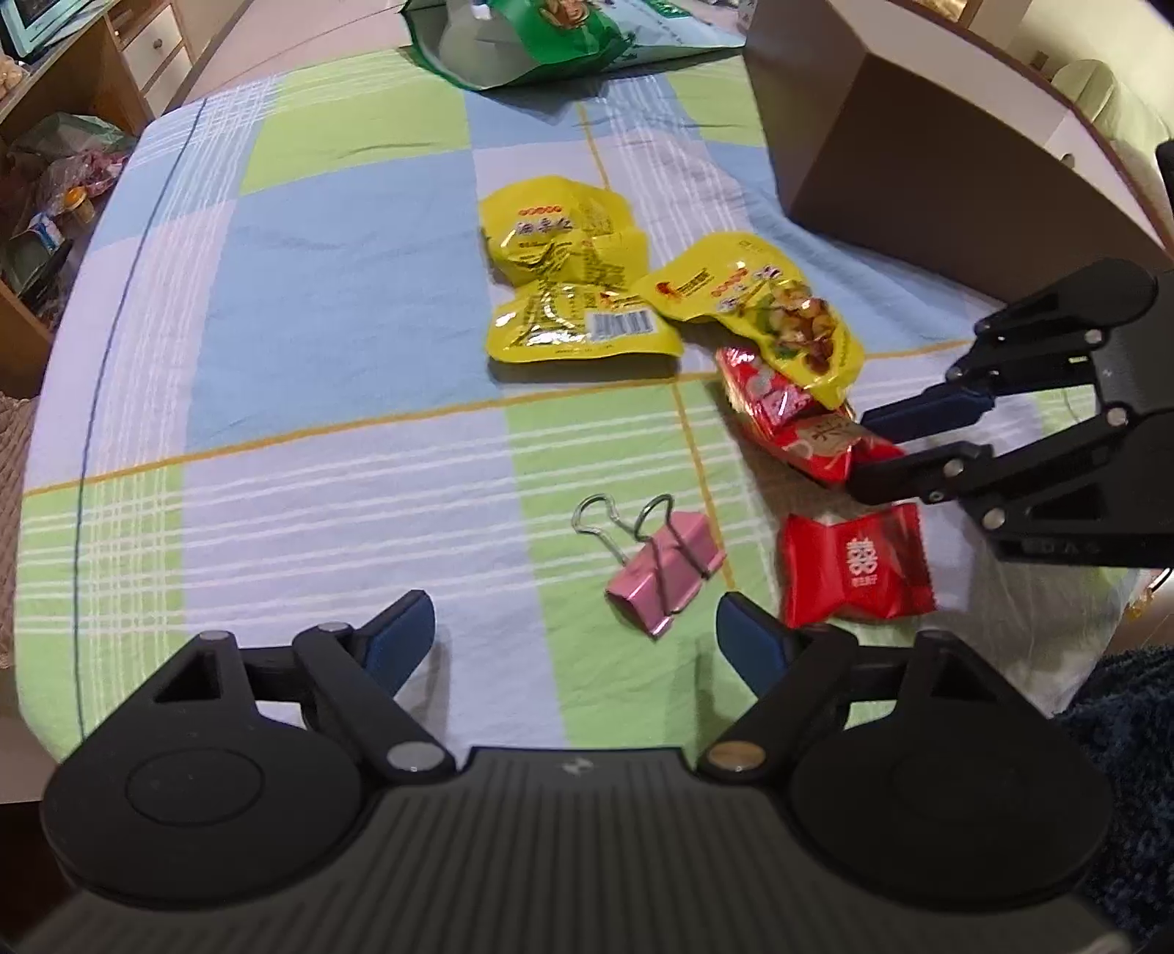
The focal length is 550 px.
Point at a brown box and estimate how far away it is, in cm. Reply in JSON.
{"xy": [910, 140], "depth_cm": 19.5}
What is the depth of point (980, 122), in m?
0.17
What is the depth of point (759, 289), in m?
0.23
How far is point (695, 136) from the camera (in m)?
0.29
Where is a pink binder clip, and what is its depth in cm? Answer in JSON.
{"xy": [654, 584], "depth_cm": 18.5}
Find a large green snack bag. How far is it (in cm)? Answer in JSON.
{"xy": [491, 44], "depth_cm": 26.3}
